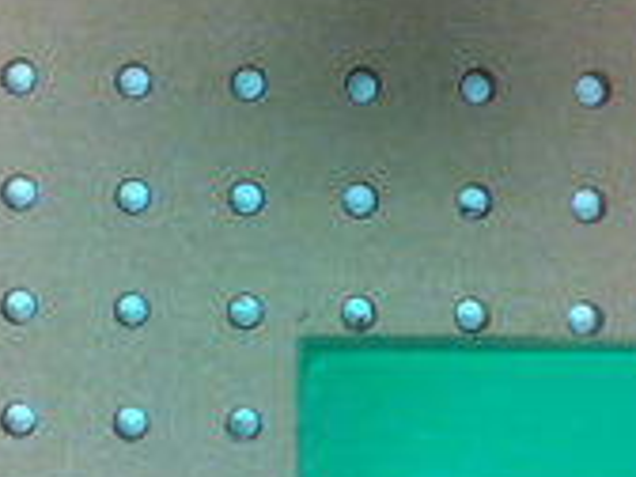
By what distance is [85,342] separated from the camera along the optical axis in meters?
0.26

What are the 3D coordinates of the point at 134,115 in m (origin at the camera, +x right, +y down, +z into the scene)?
(-0.041, -0.027, 0.257)

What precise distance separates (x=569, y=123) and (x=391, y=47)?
0.139 feet

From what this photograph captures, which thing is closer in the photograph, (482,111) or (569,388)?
(569,388)

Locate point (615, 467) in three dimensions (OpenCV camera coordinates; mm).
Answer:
(31, 24, 121)

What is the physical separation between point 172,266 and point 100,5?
59mm

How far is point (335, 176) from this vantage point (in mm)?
258

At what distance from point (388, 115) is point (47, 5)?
78 millimetres

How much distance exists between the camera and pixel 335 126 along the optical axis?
0.26 m

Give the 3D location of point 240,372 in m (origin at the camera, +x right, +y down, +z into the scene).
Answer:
(-0.017, 0.030, 0.257)

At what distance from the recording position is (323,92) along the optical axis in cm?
25.9

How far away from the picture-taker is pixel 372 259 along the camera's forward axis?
0.847ft

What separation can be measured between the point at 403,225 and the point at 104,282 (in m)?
0.07

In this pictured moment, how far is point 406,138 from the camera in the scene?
0.26 metres

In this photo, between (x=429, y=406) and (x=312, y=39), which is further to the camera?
(x=312, y=39)

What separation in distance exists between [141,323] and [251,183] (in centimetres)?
4.0

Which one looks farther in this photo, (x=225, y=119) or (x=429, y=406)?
(x=225, y=119)

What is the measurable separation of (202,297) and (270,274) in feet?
0.05

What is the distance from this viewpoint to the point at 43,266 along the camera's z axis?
0.838 ft

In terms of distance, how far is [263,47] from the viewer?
0.848ft

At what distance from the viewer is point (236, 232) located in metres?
0.26
